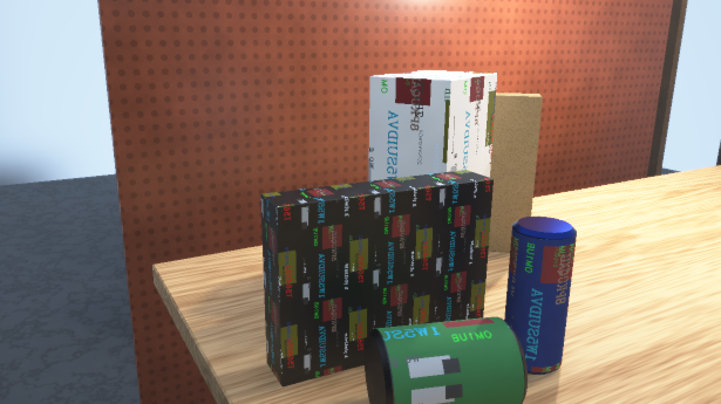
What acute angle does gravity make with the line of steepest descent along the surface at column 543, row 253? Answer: 0 degrees
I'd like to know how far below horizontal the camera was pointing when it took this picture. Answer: 16 degrees
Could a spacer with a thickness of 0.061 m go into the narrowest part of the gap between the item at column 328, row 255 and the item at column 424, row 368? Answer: No
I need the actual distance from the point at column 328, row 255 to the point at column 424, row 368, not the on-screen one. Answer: 0.122 m
